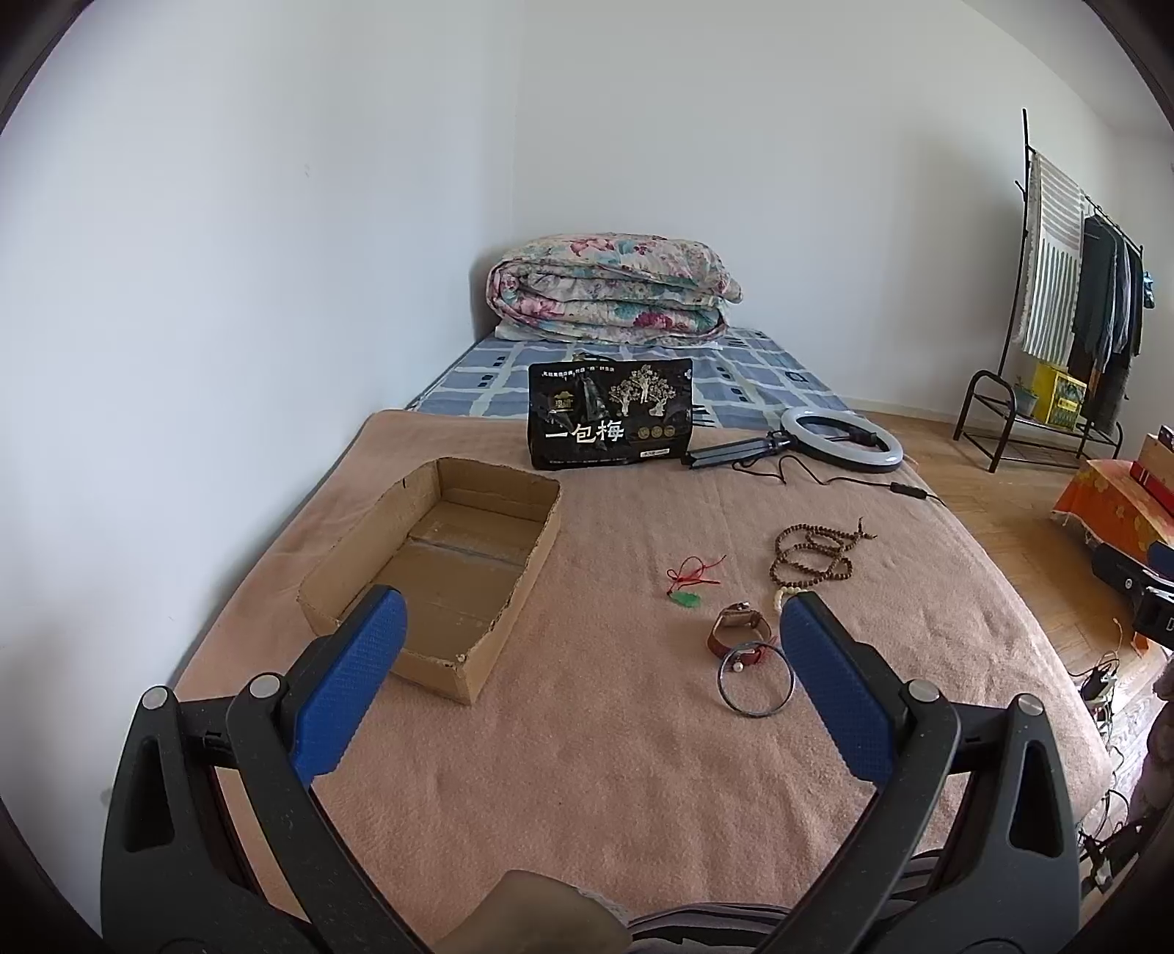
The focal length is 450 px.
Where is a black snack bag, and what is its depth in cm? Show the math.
Pixel: (611, 423)
Endpoints: (527, 415), (695, 404)
Span in pixels = sqrt((695 - 527)**2 + (415 - 404)**2) = 168 px
True span ~ 24.4 cm
Distance = focal length * true span / span in pixels = 450 * 24.4 / 168 = 65.4 cm
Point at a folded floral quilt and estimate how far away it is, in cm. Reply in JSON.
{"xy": [613, 290], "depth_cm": 124.2}
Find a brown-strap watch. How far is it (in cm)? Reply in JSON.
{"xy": [742, 624], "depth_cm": 39.1}
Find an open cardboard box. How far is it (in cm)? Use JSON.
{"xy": [441, 566], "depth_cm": 44.0}
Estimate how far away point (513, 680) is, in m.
0.34
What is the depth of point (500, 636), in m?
0.34
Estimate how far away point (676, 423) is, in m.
0.65
